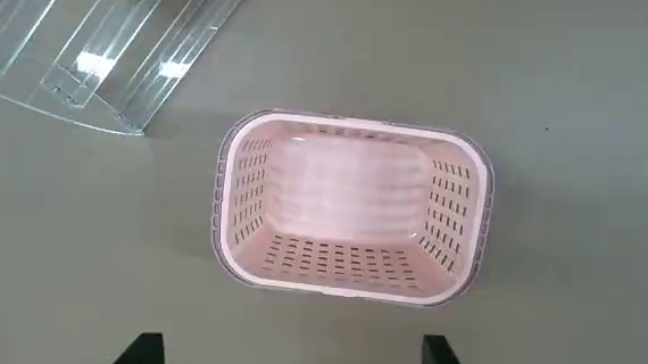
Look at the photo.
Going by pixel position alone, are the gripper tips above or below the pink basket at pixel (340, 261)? Below.
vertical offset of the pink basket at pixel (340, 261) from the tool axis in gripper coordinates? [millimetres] Down by 88 mm.
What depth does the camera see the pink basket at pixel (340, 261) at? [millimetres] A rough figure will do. ~591 mm.
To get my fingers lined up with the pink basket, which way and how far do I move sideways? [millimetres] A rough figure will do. Right by 30 mm.
